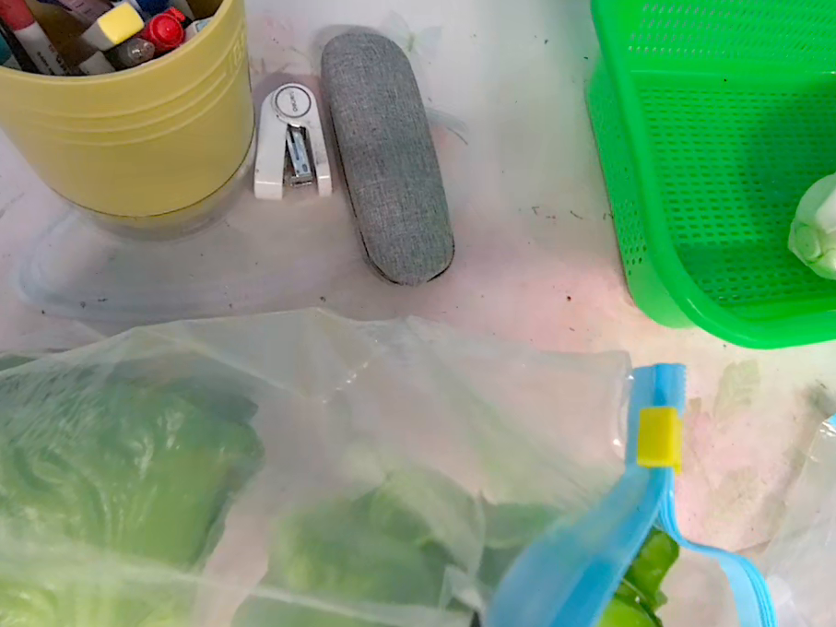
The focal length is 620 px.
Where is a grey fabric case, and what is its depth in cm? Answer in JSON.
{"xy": [366, 81], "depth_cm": 39.0}
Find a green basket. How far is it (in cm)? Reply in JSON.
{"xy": [778, 58], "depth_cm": 53.8}
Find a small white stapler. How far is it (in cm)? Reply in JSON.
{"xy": [292, 138], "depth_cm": 37.2}
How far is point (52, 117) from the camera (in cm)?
23.1
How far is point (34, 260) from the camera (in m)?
0.331
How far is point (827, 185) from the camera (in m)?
0.440
